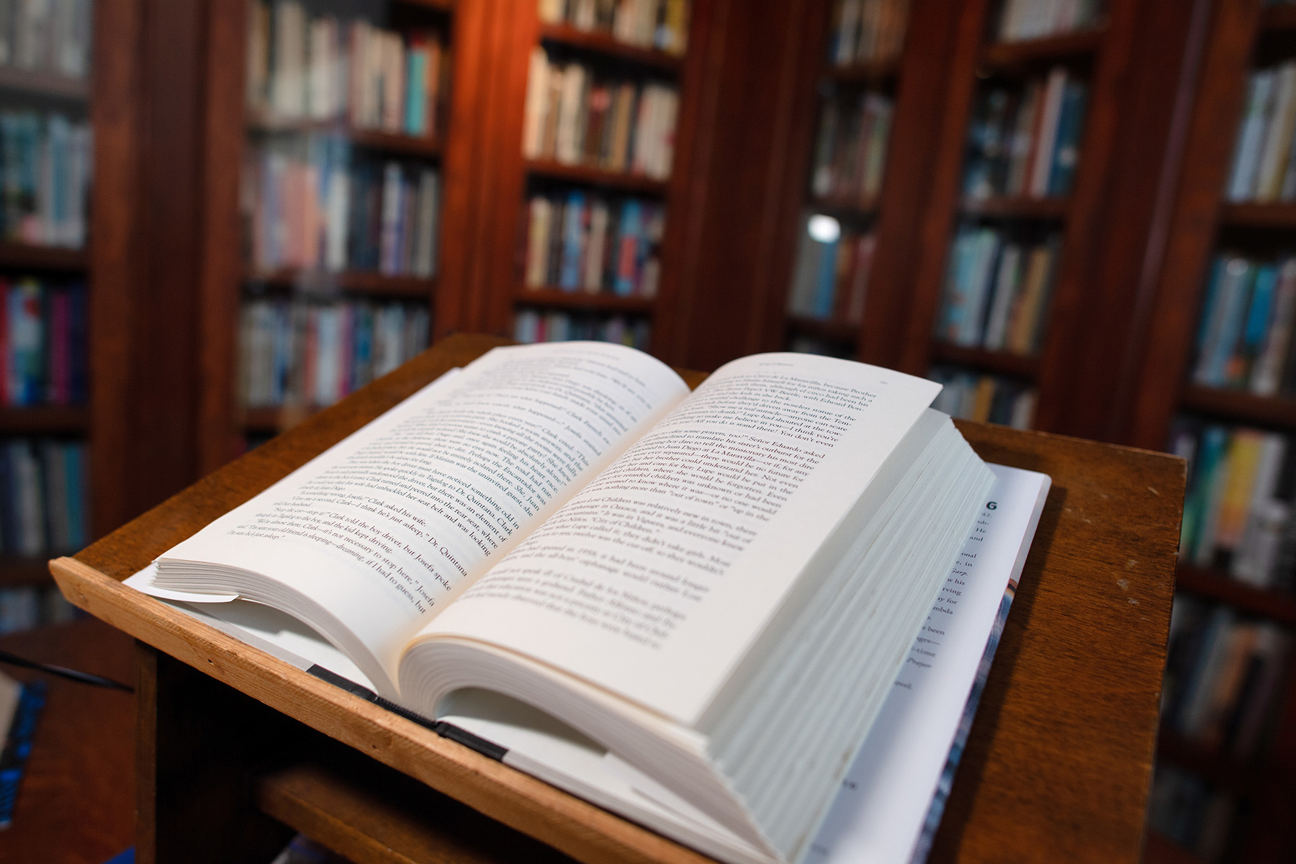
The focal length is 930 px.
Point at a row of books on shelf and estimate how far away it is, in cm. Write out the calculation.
Pixel: (340, 209)
Opposite edges: (249, 188), (435, 230)
Span in the image = sqrt((435 - 249)**2 + (230 - 188)**2) = 191 px
Real span ~ 45.8 cm
Distance = focal length * real span / span in the image = 930 * 45.8 / 191 = 223.0 cm
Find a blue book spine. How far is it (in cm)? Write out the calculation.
Pixel: (1231, 322)
Opposite edges: (1215, 385), (1245, 261)
Span in the image = sqrt((1245 - 1215)**2 + (385 - 261)**2) = 128 px
Real span ~ 25.0 cm
Distance = focal length * real span / span in the image = 930 * 25.0 / 128 = 181.6 cm
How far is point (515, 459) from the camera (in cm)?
85.0
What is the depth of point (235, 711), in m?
0.930
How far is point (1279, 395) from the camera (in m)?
1.784
